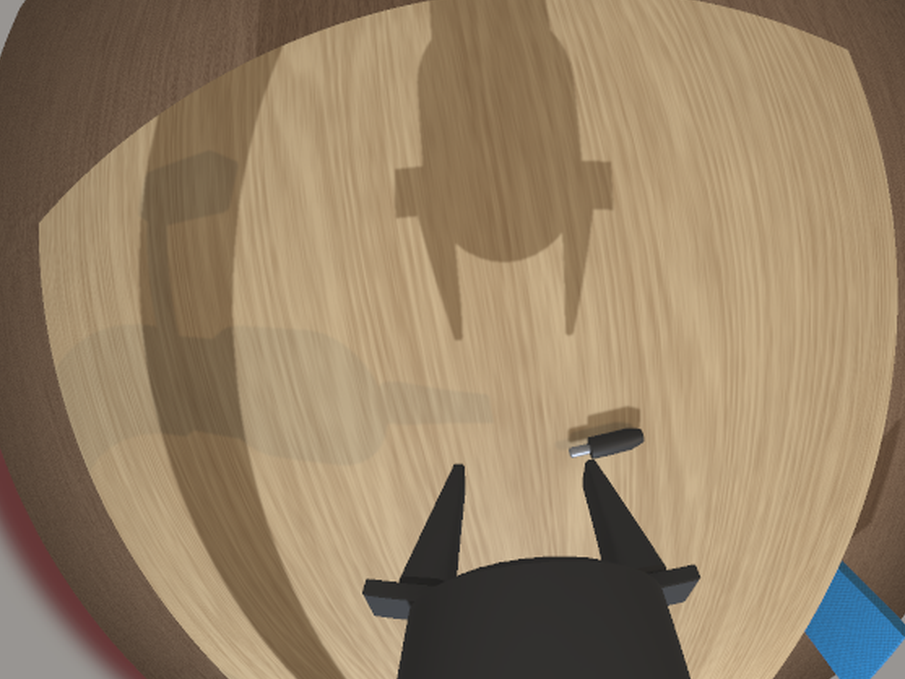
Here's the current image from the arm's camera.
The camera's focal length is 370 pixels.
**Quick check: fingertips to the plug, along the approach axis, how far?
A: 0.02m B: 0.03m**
B

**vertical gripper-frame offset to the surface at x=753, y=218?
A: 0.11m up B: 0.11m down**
A

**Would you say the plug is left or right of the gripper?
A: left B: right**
B

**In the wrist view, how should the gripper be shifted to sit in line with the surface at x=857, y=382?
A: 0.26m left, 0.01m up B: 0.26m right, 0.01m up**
B

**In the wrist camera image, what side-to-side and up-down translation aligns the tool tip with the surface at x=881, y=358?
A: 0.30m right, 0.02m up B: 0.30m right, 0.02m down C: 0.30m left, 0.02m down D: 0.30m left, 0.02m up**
A

